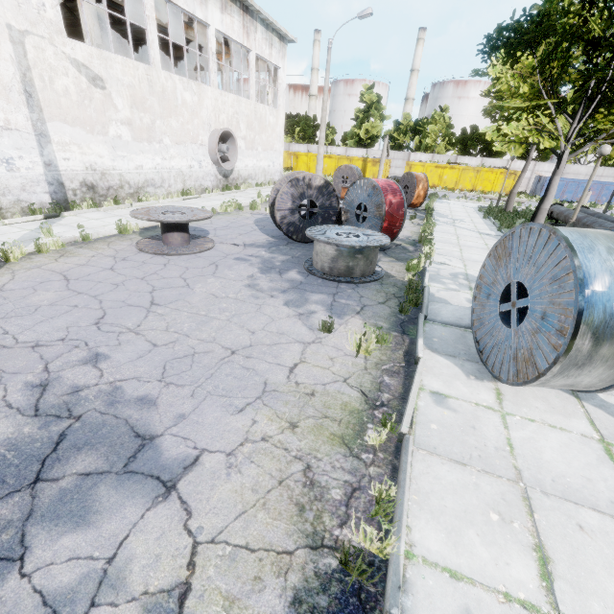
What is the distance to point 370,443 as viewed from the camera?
3.15m

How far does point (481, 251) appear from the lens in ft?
35.1

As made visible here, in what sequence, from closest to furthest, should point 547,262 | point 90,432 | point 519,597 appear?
point 519,597
point 90,432
point 547,262

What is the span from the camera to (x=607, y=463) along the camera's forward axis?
3154mm

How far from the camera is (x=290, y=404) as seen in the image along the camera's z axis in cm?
356

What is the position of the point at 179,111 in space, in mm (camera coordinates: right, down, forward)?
(-6214, -9544, 15008)

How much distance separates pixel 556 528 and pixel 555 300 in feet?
6.97

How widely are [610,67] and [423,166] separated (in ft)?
93.6

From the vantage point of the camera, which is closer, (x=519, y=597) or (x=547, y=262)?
(x=519, y=597)

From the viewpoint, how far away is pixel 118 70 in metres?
11.9

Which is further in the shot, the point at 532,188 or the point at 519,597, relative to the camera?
the point at 532,188

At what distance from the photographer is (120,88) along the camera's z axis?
39.7ft

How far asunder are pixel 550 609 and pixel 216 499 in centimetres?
247

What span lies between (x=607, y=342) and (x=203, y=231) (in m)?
10.1

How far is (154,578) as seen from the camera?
205 centimetres

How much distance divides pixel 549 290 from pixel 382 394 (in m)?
2.21

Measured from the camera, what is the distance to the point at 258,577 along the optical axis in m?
2.10

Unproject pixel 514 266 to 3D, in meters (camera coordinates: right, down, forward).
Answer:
(2.74, -0.54, 4.05)

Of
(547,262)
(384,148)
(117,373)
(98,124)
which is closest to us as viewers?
(547,262)

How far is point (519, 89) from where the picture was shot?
9.41 m

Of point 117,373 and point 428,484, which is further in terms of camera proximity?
point 117,373

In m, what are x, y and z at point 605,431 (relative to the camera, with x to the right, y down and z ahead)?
(3.44, 1.43, 3.54)

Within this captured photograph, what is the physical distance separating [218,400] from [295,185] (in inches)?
284
